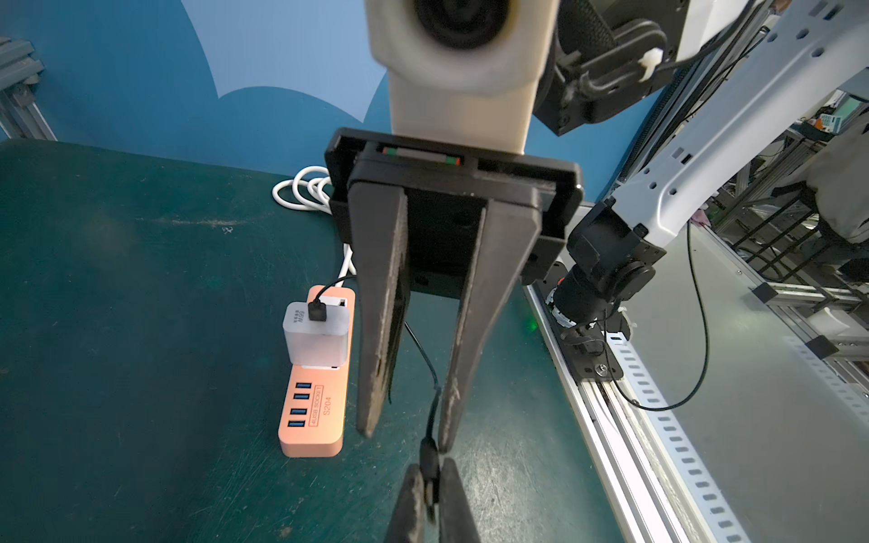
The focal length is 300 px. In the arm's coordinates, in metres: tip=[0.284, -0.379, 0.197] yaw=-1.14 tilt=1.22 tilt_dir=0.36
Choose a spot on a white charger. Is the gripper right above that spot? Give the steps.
White charger: pixel (317, 329)
Going straight down, the gripper lands at: (428, 466)
Offset right in the picture ≈ -0.070 m
Offset up in the picture ≈ 0.118 m
Picture right, in the arm's axes = (cos(yaw), sin(yaw)) = (cos(-1.14), sin(-1.14)) = (0.418, -0.909)
Picture up, in the arm's axes = (-sin(yaw), cos(yaw)) = (0.909, 0.418)
Move = offset right × picture right + offset up × picture up = -0.070 × (0.418, -0.909) + 0.118 × (0.909, 0.418) = (0.078, 0.113) m
Goal = tip + move = (0.284, -0.379) + (0.078, 0.113) = (0.362, -0.266) m
Distance to move = √(0.078² + 0.113²) = 0.137 m
Lined up (within 0.02 m)? 0.137 ≥ 0.02, so no
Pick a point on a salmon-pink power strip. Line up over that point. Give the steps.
Salmon-pink power strip: pixel (312, 413)
Going straight down, the gripper lands at: (428, 466)
Offset right in the picture ≈ -0.066 m
Offset up in the picture ≈ 0.073 m
Picture right, in the arm's axes = (cos(yaw), sin(yaw)) = (cos(-1.14), sin(-1.14)) = (0.418, -0.909)
Picture up, in the arm's axes = (-sin(yaw), cos(yaw)) = (0.909, 0.418)
Move = offset right × picture right + offset up × picture up = -0.066 × (0.418, -0.909) + 0.073 × (0.909, 0.418) = (0.039, 0.091) m
Goal = tip + move = (0.284, -0.379) + (0.039, 0.091) = (0.323, -0.288) m
Distance to move = √(0.039² + 0.091²) = 0.099 m
Lined up before the move (within 0.02 m)? 0.099 ≥ 0.02, so no
